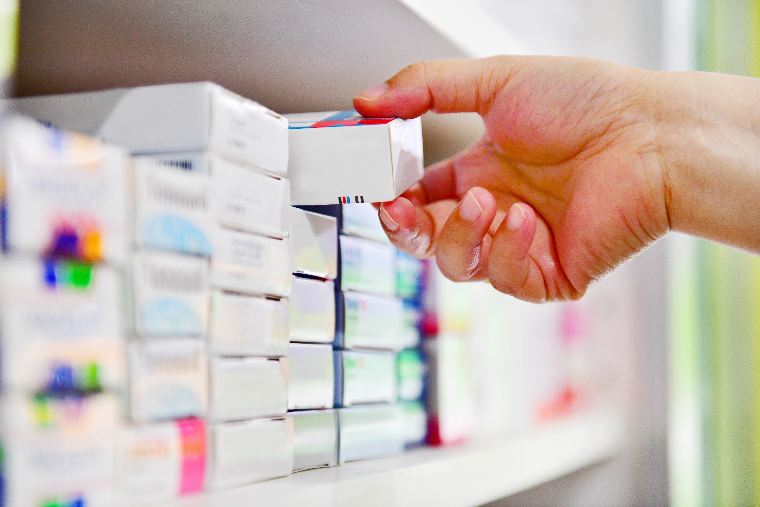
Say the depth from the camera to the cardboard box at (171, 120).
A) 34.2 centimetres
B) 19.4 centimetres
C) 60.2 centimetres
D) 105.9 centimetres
A)
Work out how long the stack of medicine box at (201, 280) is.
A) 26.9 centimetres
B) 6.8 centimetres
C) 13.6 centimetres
C)
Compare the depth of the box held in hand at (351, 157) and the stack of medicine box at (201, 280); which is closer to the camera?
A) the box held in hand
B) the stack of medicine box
B)
